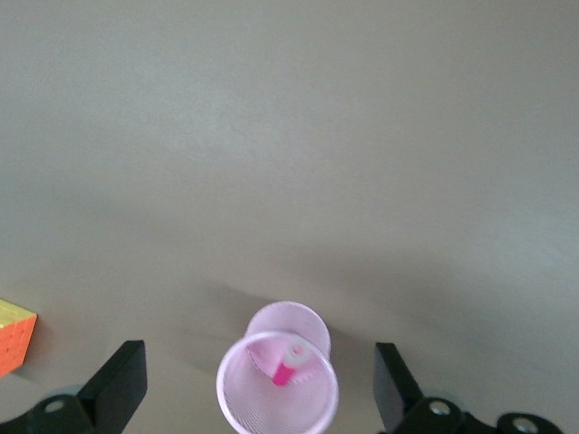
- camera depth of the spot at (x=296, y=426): 305 millimeters.
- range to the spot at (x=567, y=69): 347 millimeters.
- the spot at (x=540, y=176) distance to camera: 354 millimeters.
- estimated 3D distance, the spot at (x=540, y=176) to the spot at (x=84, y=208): 440 millimeters.
